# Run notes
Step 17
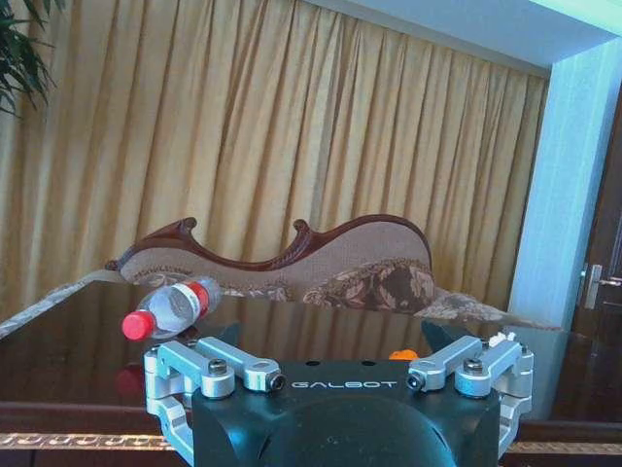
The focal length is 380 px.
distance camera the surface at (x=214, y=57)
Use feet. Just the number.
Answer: 7.6
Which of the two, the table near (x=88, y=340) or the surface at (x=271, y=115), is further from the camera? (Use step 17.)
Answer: surface at (x=271, y=115)
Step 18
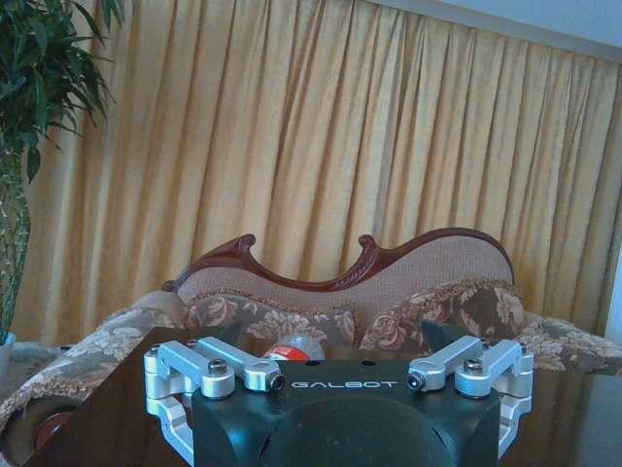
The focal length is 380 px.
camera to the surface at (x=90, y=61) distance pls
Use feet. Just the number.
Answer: 5.1
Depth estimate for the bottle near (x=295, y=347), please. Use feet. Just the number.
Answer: 1.3
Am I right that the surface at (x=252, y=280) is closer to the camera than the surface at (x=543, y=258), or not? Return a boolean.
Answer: true
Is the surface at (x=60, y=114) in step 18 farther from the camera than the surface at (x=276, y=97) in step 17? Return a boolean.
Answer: false
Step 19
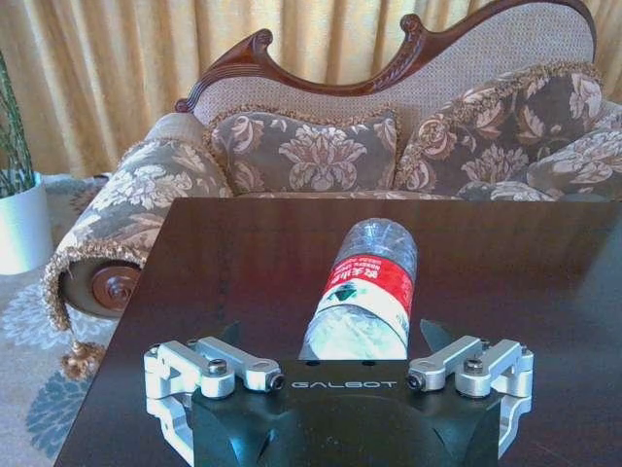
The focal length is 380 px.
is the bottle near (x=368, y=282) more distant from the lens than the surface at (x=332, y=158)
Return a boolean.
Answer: false
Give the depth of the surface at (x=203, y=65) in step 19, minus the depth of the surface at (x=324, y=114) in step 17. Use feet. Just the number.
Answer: -2.0
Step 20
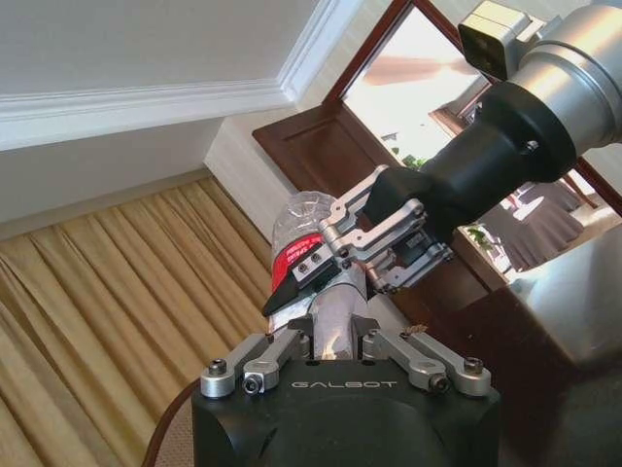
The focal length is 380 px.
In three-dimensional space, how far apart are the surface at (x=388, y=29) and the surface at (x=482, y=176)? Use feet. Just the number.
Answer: 8.8
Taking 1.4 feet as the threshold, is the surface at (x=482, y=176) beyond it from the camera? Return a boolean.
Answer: false
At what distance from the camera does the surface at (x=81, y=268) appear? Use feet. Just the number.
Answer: 7.4
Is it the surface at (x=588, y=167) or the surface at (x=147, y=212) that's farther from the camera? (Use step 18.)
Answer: surface at (x=588, y=167)
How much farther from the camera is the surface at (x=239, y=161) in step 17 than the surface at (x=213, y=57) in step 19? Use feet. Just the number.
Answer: 1.8
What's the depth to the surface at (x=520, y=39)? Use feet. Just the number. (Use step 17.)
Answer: 7.6
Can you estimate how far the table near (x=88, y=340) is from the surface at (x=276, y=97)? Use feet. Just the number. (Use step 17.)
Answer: 7.4
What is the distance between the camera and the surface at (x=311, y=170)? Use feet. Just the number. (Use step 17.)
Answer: 8.2
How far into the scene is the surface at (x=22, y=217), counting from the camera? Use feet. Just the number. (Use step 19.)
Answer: 4.8
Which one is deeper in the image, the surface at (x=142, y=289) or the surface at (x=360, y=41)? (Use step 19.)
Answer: surface at (x=360, y=41)
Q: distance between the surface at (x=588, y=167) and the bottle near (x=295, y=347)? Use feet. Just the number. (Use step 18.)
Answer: 9.7
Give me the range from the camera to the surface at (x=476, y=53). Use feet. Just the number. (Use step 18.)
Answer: 8.0
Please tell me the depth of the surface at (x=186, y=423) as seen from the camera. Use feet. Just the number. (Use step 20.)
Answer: 5.1
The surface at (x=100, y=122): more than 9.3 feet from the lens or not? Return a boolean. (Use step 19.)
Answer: false
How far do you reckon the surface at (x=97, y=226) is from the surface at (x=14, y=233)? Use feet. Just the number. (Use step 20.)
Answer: 1.4
